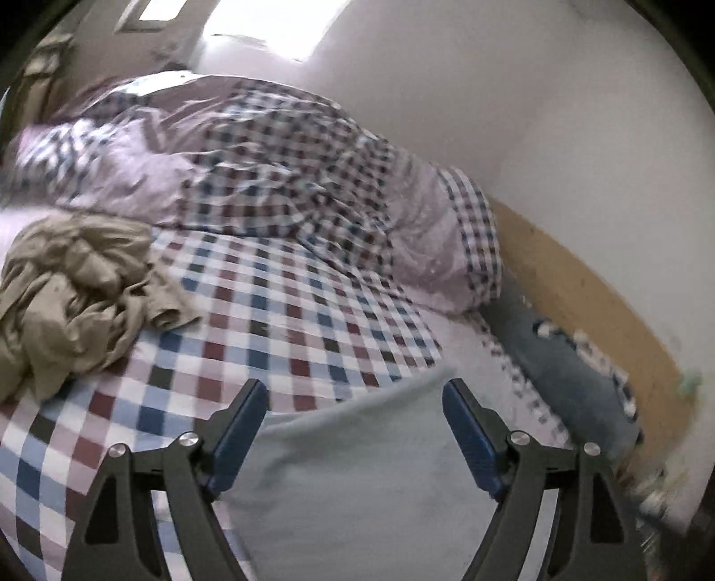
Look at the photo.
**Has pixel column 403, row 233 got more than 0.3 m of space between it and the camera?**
yes

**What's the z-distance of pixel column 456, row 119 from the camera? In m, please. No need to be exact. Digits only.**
1.06

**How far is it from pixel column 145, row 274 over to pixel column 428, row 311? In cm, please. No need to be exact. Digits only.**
58

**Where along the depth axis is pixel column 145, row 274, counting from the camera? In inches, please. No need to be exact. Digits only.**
10

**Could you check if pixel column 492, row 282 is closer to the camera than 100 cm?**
yes

